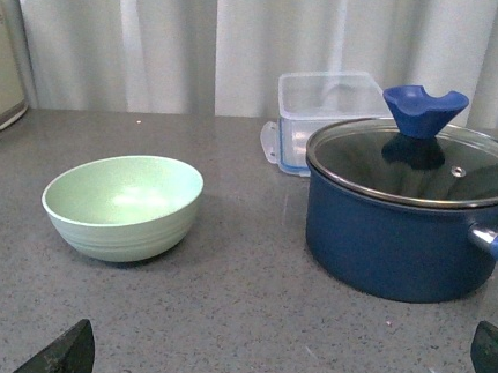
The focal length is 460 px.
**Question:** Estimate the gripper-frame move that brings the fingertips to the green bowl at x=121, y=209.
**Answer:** Left 11.9 cm; down 13.5 cm; forward 31.7 cm.

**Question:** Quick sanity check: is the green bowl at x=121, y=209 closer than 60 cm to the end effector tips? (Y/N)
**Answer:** Y.

